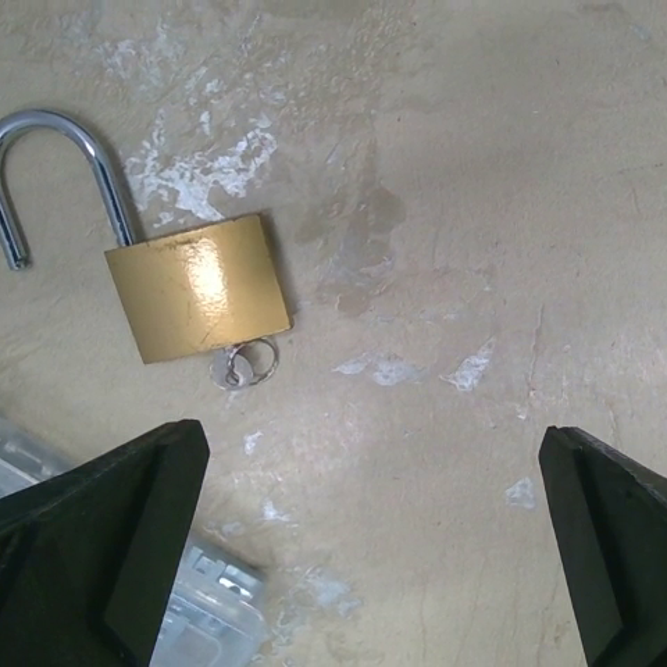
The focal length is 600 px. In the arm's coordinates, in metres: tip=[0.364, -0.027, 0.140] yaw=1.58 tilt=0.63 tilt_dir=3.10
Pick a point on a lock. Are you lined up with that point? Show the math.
Lock: at (196, 281)
Spot straight below the gripper: (375, 332)
Error right in the picture ≈ -0.074 m
Error up in the picture ≈ 0.025 m
Picture right, in the arm's axes = (cos(yaw), sin(yaw)) = (cos(1.58), sin(1.58)) = (-0.009, 1.000)
Picture up, in the arm's axes = (-sin(yaw), cos(yaw)) = (-1.000, -0.009)
Move = error right * picture right + error up * picture up = -0.074 * (-0.009, 1.000) + 0.025 * (-1.000, -0.009) = (-0.024, -0.074) m
Goal = tip + move = (0.364, -0.027) + (-0.024, -0.074) = (0.340, -0.101) m
Length of the move = sqrt((-0.024)^2 + (-0.074)^2) = 0.078 m
Lined up (within 0.02 m)? 0.078 >= 0.02, so no
